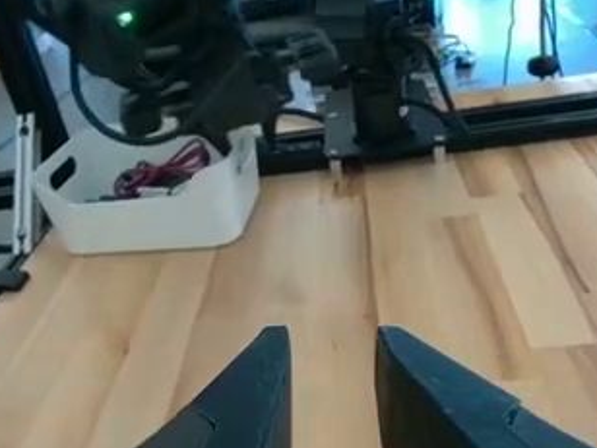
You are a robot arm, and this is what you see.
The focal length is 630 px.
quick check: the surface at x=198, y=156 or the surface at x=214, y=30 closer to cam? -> the surface at x=214, y=30
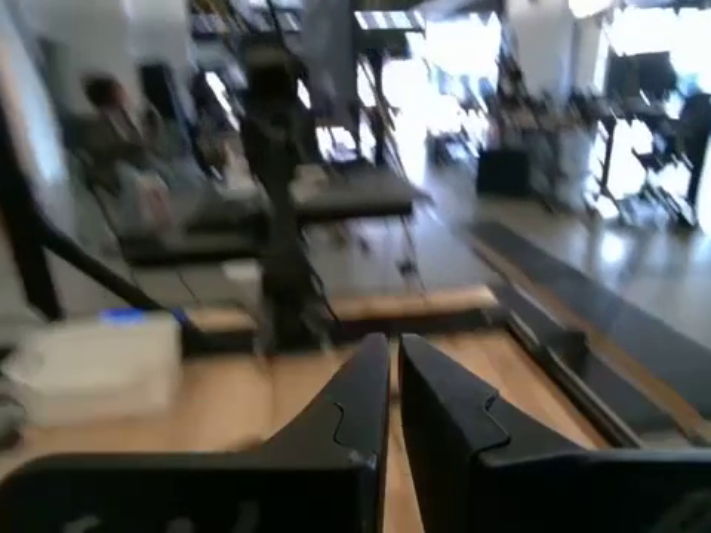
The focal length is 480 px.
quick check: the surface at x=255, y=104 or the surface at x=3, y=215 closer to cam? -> the surface at x=255, y=104
